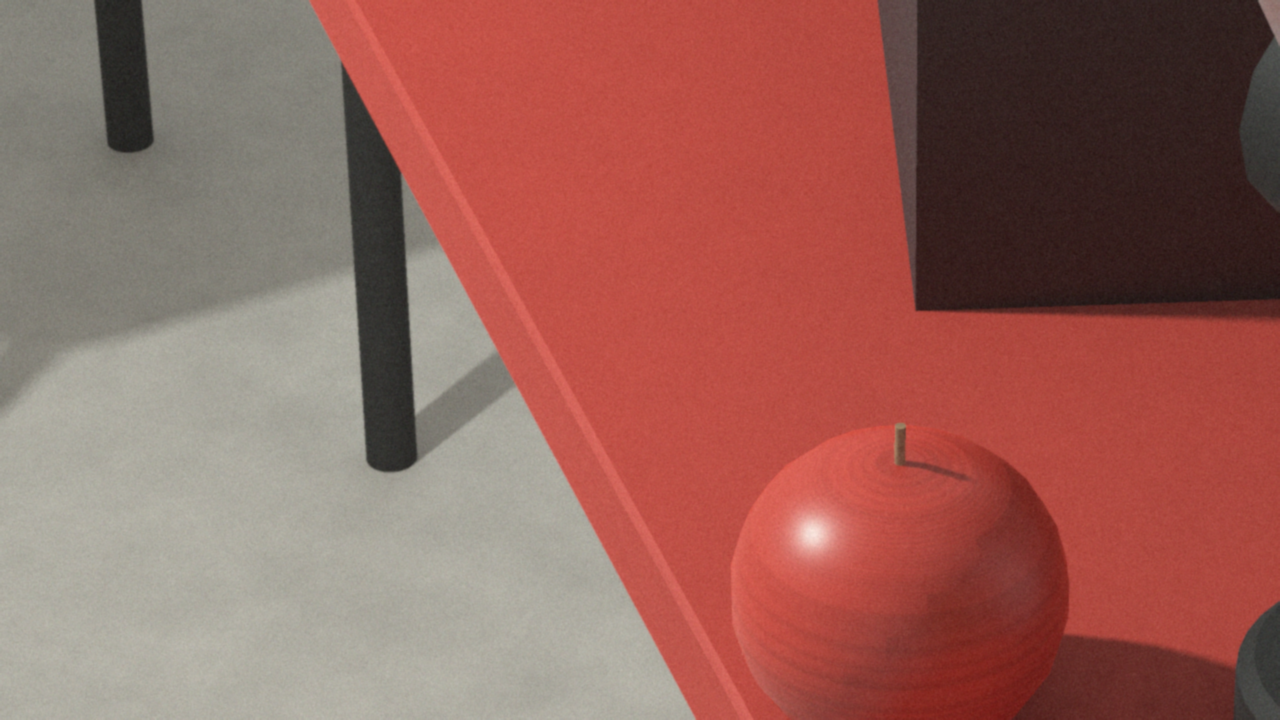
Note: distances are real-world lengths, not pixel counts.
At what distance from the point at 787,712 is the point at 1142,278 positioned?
0.726 feet

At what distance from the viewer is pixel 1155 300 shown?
54.80 inches

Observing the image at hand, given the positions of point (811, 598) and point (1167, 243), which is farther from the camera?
point (1167, 243)

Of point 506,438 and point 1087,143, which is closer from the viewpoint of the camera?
point 1087,143

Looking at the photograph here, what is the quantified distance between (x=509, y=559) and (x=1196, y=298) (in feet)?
4.678

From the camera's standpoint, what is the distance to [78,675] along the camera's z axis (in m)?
2.720

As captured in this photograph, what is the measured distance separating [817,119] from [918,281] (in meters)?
0.102

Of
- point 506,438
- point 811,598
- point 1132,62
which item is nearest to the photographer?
point 811,598

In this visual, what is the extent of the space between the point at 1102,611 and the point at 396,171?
1.516 meters

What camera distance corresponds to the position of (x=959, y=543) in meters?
1.192

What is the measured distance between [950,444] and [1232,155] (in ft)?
0.614

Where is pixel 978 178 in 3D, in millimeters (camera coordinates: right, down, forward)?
(88, -47, 1370)

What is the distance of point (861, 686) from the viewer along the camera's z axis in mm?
1195

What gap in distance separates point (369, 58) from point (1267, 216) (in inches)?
11.28

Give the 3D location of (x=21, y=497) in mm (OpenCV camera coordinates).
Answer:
(-334, 74, 2855)

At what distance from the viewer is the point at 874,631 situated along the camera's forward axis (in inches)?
46.81

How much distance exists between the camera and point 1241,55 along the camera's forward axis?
135.1cm

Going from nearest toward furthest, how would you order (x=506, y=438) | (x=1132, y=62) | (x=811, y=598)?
(x=811, y=598) < (x=1132, y=62) < (x=506, y=438)

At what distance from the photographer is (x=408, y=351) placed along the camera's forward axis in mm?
2832

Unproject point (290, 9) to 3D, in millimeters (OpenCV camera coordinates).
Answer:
(-218, -218, 3291)

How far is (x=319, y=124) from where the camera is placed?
3.174 meters

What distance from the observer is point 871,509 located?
119.5 cm
